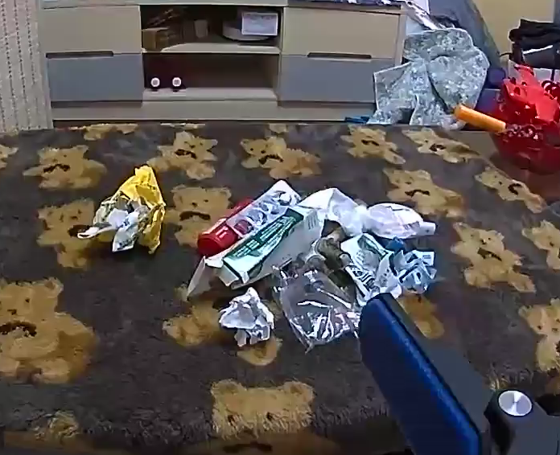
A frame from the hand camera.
<question>distance from the bear blanket @ (32, 335) to the spot at pixel (28, 265)?
a. 185mm
b. 55mm
c. 338mm
d. 101mm</question>
<answer>d</answer>
<question>Would you say the spot at pixel (522, 190) sits under 1500mm away from the camera?
a. No
b. Yes</question>
<answer>b</answer>
<question>Check if the bear blanket @ (32, 335) is closer to camera than the spot at pixel (211, 225).
a. Yes
b. No</question>
<answer>a</answer>
